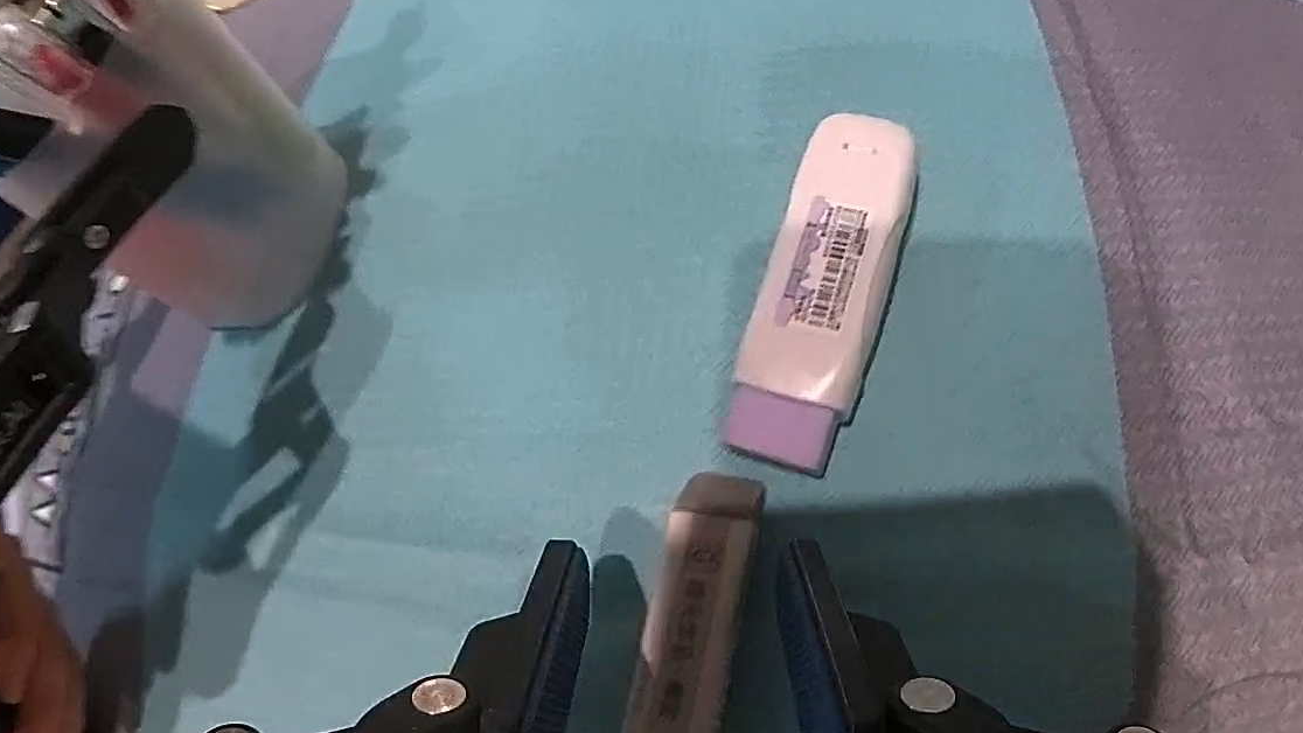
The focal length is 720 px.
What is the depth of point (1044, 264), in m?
0.144
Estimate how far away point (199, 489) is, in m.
0.172
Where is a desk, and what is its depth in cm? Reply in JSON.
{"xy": [577, 103], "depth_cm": 19.2}
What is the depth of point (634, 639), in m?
0.133
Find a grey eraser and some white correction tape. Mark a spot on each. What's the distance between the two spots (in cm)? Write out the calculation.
Grey eraser: pixel (692, 634), depth ≈ 12.1 cm
White correction tape: pixel (826, 278), depth ≈ 13.7 cm
Difference in the image plane ≈ 7.0 cm
Depth difference = 13.7 - 12.1 = 1.6 cm
Total distance = sqrt(difference in the image plane^2 + depth difference^2) = sqrt(7.0^2 + 1.6^2) = 7.2 cm
